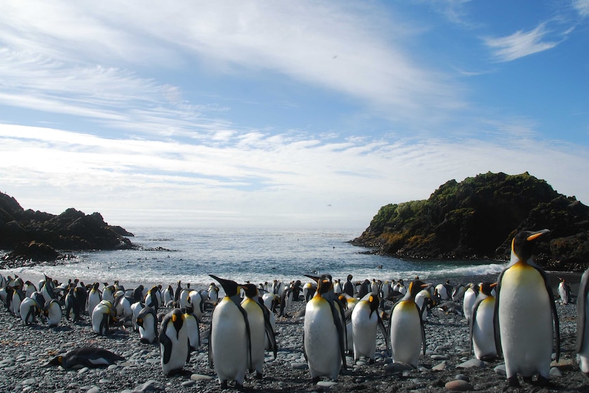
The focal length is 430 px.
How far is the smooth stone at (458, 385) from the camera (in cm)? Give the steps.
Edges: (444, 385), (471, 386)
Physical span: about 28.5 cm
Span in pixels = sqrt((471 - 444)^2 + (386 - 385)^2) = 27 px
Distance from the camera = focal length * physical span / span in pixels = 430 * 28.5 / 27 = 453.9 cm
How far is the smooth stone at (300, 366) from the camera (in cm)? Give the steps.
Edges: (290, 365), (308, 366)
Physical span: about 28.5 cm
Span in pixels = sqrt((308 - 290)^2 + (366 - 365)^2) = 18 px
Distance from the camera = focal length * physical span / span in pixels = 430 * 28.5 / 18 = 680.8 cm
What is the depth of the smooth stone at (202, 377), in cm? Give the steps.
Edges: (190, 376), (212, 379)
Physical span: about 32.6 cm
Span in pixels = sqrt((212 - 190)^2 + (379 - 376)^2) = 22 px
Distance from the camera = focal length * physical span / span in pixels = 430 * 32.6 / 22 = 637.2 cm
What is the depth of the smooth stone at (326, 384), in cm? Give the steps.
Edges: (317, 383), (337, 384)
Physical span: about 25.5 cm
Span in pixels = sqrt((337 - 317)^2 + (384 - 383)^2) = 20 px
Distance from the camera = focal length * physical span / span in pixels = 430 * 25.5 / 20 = 548.2 cm
